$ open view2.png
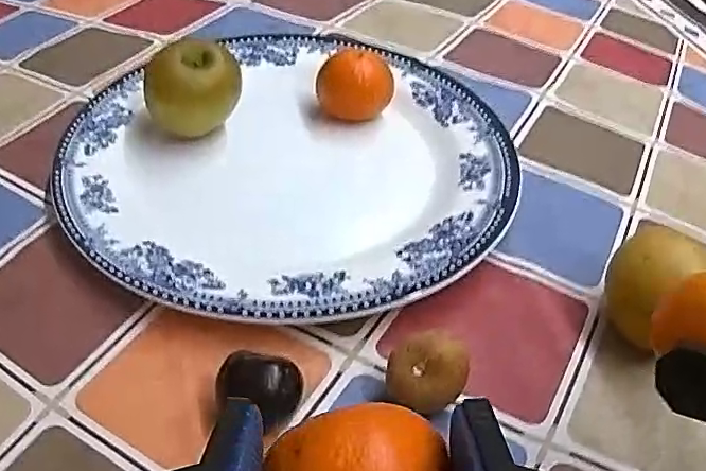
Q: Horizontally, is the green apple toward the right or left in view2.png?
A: left
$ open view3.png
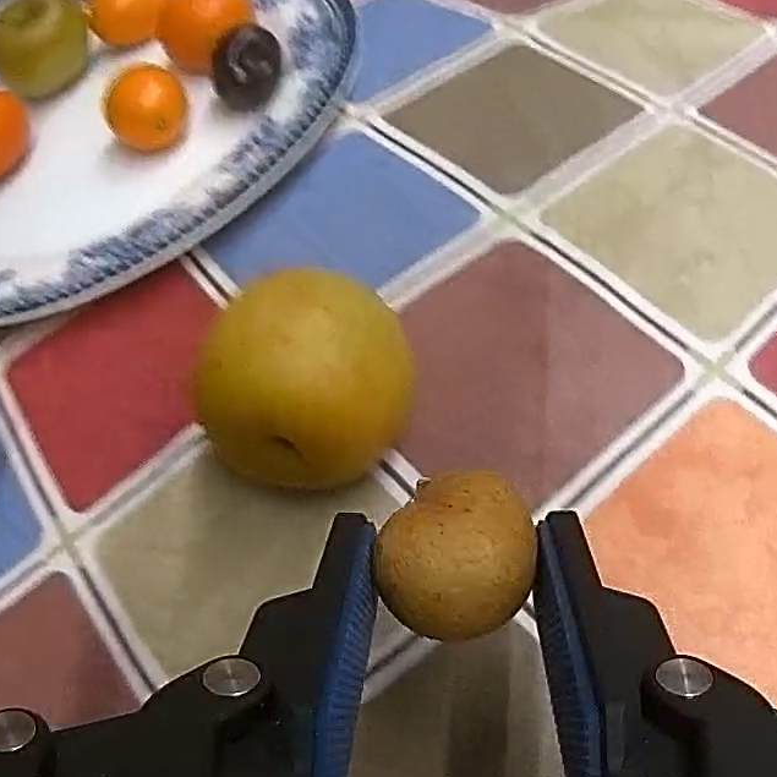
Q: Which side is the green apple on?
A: left
